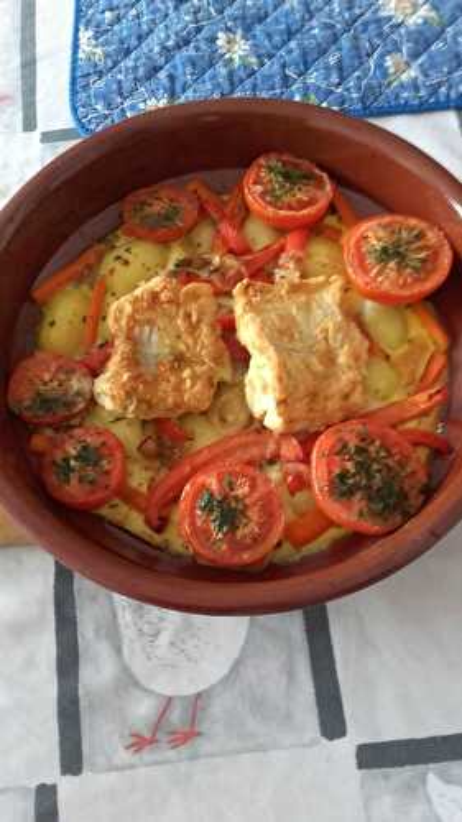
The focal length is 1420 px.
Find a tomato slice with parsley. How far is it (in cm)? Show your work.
Pixel: (367, 477)
Edges: (319, 438), (413, 513)
Size in the image = sqrt((413 - 319)^2 + (513 - 438)^2) = 120 px
Physical size ≈ 6.9 cm
Distance from the camera = focal length * physical size / size in the image = 1420 * 6.9 / 120 = 81.7 cm
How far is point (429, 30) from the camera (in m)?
1.040
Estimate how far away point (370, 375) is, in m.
0.861
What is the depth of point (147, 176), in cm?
90.3
